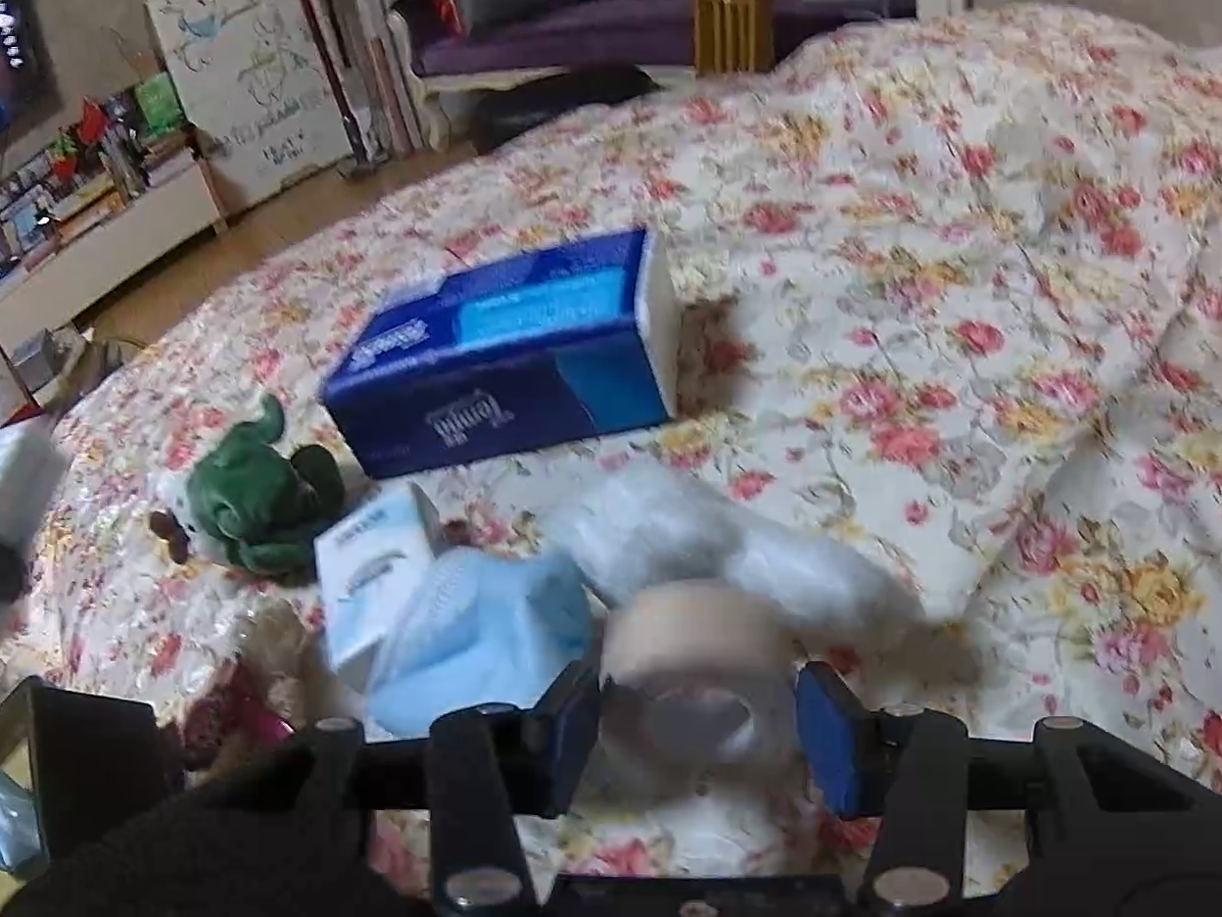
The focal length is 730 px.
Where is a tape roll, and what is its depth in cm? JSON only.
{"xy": [695, 656], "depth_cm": 12.6}
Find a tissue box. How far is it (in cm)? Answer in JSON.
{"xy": [548, 347], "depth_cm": 27.7}
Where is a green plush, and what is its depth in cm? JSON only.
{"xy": [255, 510], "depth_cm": 26.3}
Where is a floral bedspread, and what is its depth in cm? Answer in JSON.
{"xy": [1076, 315], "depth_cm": 31.8}
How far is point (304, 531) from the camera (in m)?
0.284
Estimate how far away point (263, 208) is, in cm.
211.3
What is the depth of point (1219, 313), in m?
0.330
